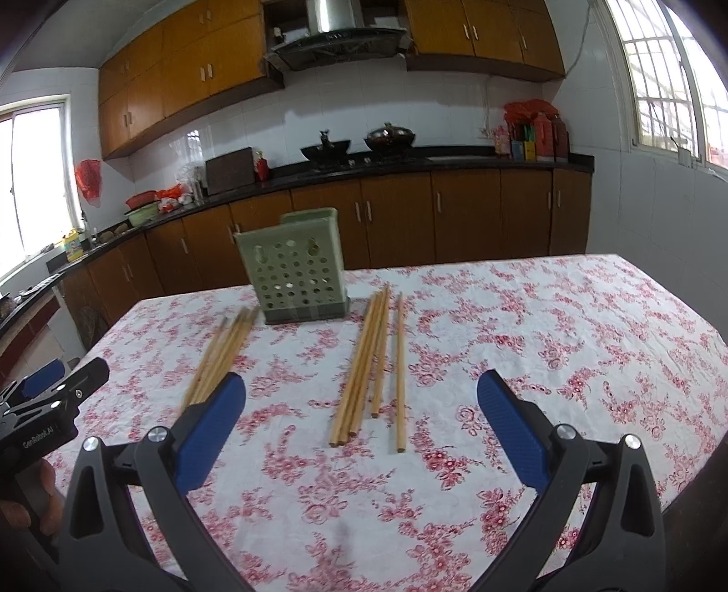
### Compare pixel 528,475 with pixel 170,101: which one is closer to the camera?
Measured from the camera, the closer of pixel 528,475 and pixel 170,101 is pixel 528,475.

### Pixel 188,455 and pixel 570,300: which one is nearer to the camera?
Comparing pixel 188,455 with pixel 570,300, the nearer to the camera is pixel 188,455.

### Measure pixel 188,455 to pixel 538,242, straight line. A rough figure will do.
Taking depth into account, pixel 188,455 and pixel 538,242 are 190 cm apart.

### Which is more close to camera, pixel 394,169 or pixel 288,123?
Of pixel 394,169 and pixel 288,123, the lower depth value goes to pixel 394,169.

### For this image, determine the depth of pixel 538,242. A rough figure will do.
In this image, the depth of pixel 538,242 is roughly 151 cm.

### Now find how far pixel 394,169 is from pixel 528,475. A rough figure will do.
The 3D distance between pixel 528,475 and pixel 394,169 comes to 149 cm.

